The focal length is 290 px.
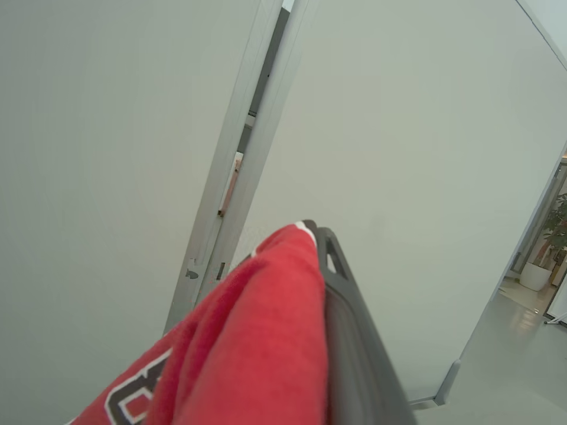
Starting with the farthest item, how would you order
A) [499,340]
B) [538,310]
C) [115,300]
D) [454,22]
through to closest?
[538,310] > [499,340] > [454,22] > [115,300]

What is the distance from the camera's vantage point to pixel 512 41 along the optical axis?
0.637 meters

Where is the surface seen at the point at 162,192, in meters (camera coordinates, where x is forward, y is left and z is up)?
(0.463, 0.187, 0.031)

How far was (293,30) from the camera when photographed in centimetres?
45.3

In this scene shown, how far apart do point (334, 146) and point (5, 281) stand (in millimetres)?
551

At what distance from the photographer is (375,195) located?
2.033ft

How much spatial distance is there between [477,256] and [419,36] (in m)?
0.673

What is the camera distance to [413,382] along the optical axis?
0.927 m

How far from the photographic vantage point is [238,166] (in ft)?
1.643

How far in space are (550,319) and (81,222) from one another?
3933mm

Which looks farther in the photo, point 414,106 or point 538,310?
point 538,310

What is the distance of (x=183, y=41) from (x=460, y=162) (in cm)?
66.2

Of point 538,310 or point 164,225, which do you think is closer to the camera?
point 164,225

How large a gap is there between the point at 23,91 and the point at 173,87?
0.570 feet

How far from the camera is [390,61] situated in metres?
0.531

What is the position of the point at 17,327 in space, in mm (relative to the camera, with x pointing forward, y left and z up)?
(438, 394, -171)

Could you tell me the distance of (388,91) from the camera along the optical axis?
55.1 centimetres

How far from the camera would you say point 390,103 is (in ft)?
1.840

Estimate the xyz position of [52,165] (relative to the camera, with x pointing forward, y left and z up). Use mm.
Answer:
(396, 305, 62)

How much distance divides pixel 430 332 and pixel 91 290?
907 millimetres

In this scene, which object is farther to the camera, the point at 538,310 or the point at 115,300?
the point at 538,310

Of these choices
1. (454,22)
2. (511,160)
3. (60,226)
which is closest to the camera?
(60,226)

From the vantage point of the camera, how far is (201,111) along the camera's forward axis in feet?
1.466
